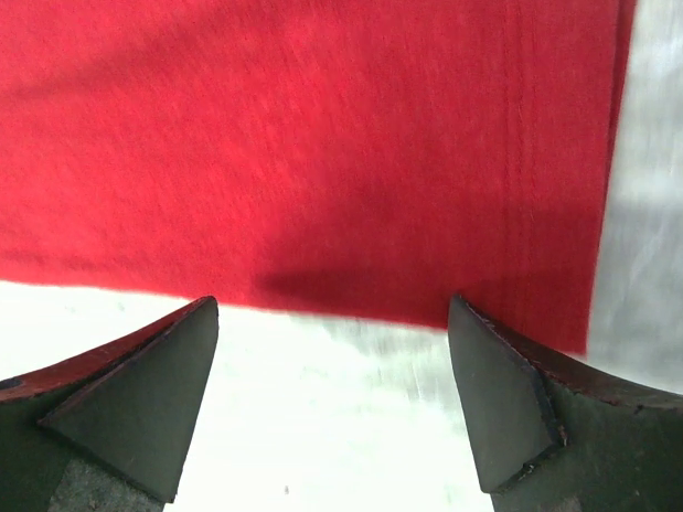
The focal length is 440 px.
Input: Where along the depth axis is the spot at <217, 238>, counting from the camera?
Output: About 17.3 cm from the camera.
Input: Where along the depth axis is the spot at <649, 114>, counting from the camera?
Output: About 10.9 cm from the camera.
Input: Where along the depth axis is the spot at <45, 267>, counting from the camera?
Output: About 22.2 cm from the camera.
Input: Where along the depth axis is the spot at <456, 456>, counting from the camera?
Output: About 18.2 cm from the camera.
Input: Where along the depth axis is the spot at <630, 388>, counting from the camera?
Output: About 7.2 cm from the camera.
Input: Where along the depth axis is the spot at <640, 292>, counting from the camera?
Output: About 12.8 cm from the camera.
